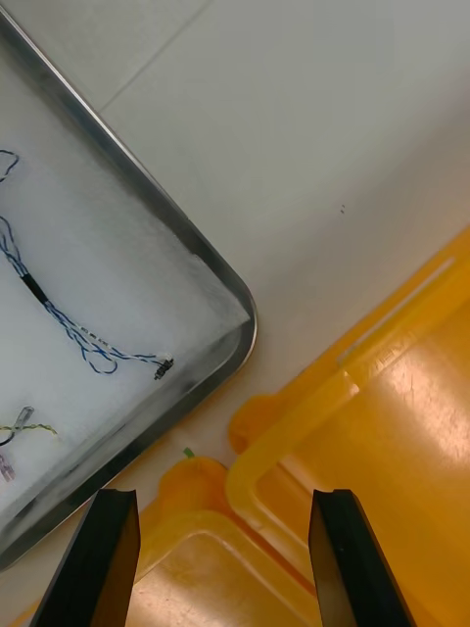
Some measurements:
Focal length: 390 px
[INFO] which farther the spot at pixel x=373, y=490 vs the spot at pixel x=47, y=533: the spot at pixel x=373, y=490
[INFO] the spot at pixel x=258, y=344 distance to camera: 10.0 inches
[INFO] the spot at pixel x=190, y=151 distance to camera: 9.1 inches
[INFO] camera depth of the spot at pixel x=78, y=404: 9.7 inches
